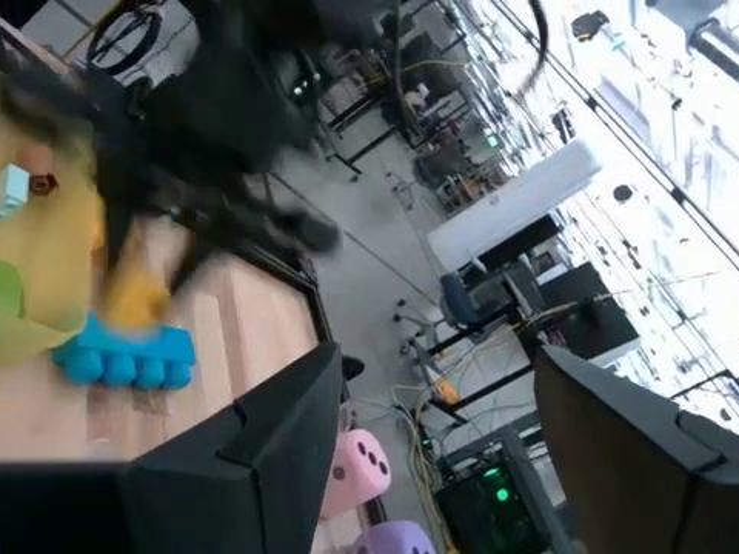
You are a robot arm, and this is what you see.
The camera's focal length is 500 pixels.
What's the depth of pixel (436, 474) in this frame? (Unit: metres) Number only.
3.22
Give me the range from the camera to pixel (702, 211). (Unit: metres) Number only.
4.30
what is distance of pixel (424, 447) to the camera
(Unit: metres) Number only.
3.28
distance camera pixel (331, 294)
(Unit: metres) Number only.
3.38
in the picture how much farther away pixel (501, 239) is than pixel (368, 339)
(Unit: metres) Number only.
1.56
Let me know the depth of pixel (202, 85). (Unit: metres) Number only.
0.25
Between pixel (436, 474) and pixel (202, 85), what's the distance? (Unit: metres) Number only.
3.31
